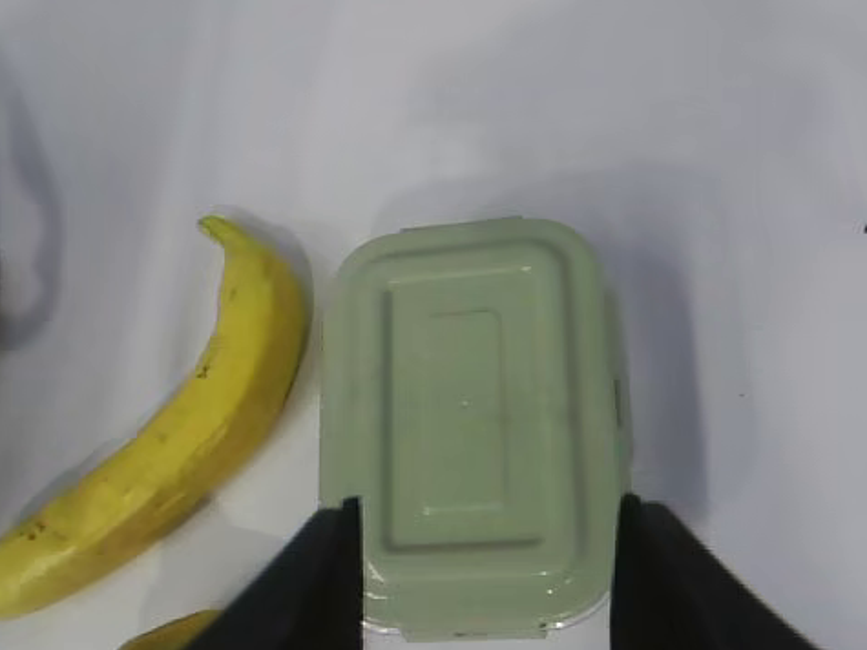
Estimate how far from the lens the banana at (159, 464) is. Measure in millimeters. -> Its depth is about 346 mm.
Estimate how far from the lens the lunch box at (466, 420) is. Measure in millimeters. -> Its depth is about 304 mm.
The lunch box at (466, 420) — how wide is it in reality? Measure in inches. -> Just about 4.2 in.
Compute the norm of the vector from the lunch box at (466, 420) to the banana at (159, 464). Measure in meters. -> About 0.128 m apart.
